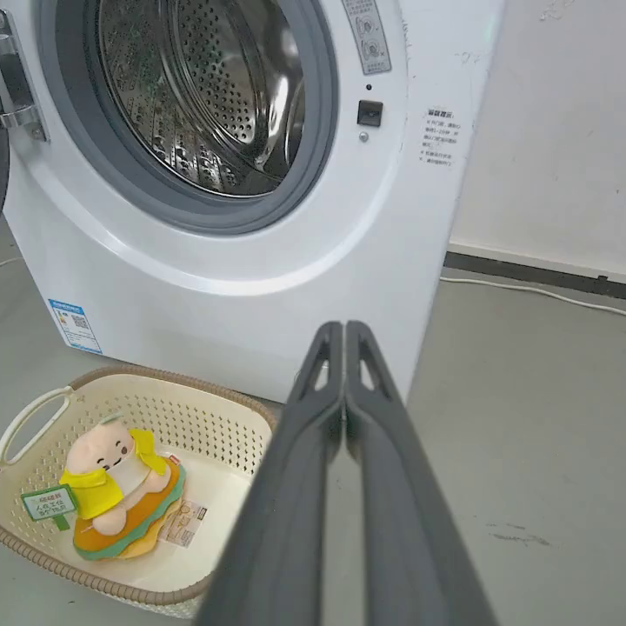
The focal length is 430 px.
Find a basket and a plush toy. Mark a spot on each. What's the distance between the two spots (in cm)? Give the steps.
Basket: at (209, 424), depth ≈ 58.7 cm
Plush toy: at (124, 481), depth ≈ 48.4 cm
Gap across the image ≈ 7.8 cm
Depth gap = 58.7 − 48.4 = 10.3 cm
Distance = √(gap across the image² + depth gap²) = √(7.8² + 10.3²) = 12.9 cm
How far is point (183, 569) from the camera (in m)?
0.51
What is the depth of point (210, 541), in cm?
54.1
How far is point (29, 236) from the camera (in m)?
0.60
